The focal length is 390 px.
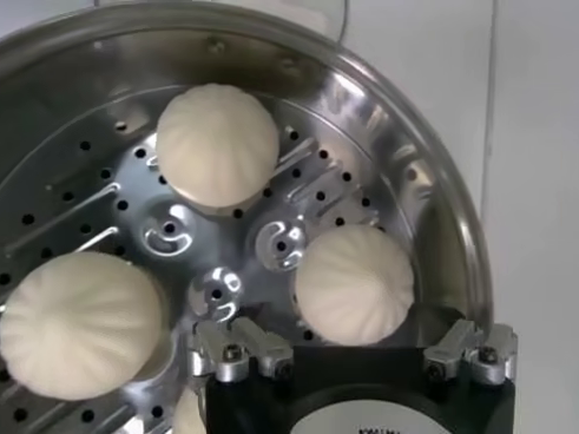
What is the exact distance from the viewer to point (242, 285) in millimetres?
254

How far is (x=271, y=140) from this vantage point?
0.795 feet

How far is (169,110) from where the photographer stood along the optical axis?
0.776ft

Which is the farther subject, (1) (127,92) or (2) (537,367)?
(2) (537,367)

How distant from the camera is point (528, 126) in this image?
1.559ft

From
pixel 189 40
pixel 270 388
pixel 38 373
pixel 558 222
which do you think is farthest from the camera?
pixel 558 222

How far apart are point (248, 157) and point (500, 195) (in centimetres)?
35.8

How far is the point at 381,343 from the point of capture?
267 millimetres

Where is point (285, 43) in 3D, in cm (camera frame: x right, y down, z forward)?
(-0.2, -9.7, 21.6)

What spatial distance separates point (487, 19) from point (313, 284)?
48.7 centimetres

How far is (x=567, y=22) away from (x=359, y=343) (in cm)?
58.5

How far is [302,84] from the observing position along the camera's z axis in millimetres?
248

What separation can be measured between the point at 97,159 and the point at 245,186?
0.099 meters

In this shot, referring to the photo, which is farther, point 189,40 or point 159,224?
point 159,224

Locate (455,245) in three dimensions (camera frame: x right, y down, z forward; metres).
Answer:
(0.097, 0.017, 0.217)

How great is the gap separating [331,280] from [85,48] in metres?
0.180

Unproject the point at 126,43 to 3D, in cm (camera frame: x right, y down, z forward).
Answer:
(-8.8, -9.4, 21.9)

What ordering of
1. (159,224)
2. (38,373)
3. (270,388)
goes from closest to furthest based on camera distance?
1. (270,388)
2. (38,373)
3. (159,224)

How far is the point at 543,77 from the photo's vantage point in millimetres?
493

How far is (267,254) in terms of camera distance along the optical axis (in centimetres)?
26.0

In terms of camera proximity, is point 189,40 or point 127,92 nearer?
point 189,40

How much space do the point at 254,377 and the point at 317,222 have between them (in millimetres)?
139

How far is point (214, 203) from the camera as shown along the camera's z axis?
0.801 ft
